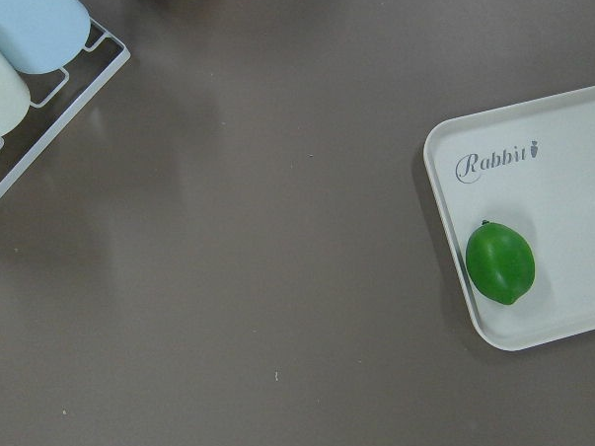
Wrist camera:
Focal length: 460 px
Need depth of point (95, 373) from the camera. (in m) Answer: 0.41 m
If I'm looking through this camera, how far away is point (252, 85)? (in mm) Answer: 453 mm
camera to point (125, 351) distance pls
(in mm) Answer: 411 mm
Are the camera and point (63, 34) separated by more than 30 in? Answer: No
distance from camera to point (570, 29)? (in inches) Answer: 19 in
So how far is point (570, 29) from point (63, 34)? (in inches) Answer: 19 in
